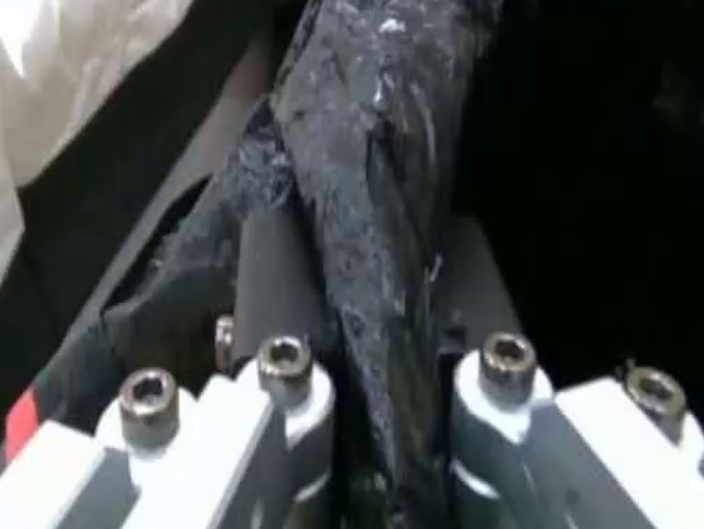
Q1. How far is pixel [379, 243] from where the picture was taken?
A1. about 0.102 m

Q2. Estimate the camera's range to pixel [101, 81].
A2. about 0.578 m

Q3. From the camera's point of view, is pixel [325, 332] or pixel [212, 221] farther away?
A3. pixel [212, 221]

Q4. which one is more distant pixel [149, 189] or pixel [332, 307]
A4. pixel [149, 189]

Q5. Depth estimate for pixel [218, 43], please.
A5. about 0.828 m

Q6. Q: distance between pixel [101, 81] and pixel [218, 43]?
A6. about 0.270 m

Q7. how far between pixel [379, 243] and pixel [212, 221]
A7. about 0.049 m

